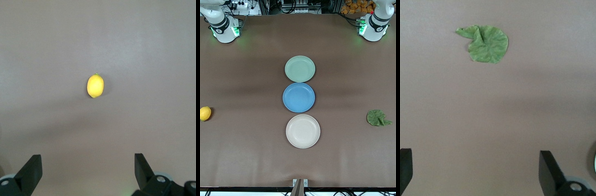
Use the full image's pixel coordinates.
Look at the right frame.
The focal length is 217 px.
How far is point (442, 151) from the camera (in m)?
0.660
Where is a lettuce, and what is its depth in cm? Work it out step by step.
Position in the image: (485, 44)
Opposite edges: (481, 62), (482, 26)
Apparent size = √((482 - 481)² + (62 - 26)²) = 36 px
True size ≈ 10.1 cm
Depth = focal length · true size / apparent size = 217 · 10.1 / 36 = 60.9 cm
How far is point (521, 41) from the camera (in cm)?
61.6
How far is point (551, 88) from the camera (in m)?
0.644
